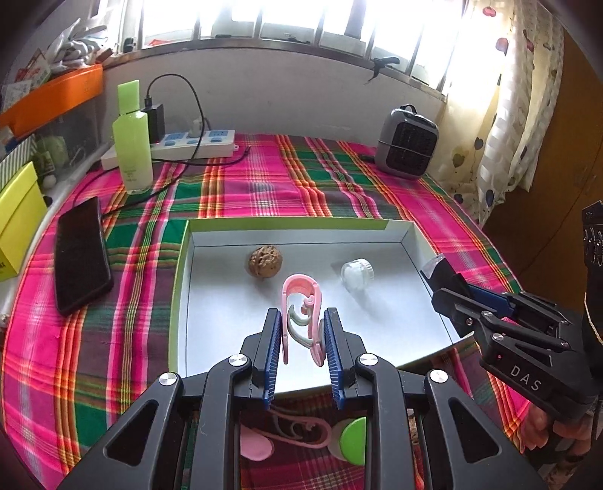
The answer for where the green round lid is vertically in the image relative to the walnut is down.
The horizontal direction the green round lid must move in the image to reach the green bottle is left.
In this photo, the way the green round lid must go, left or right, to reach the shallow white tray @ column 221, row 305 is left.
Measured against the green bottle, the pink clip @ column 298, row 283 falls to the right in the image.
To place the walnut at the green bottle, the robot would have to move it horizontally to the left in the image.
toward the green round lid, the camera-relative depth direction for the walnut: closer
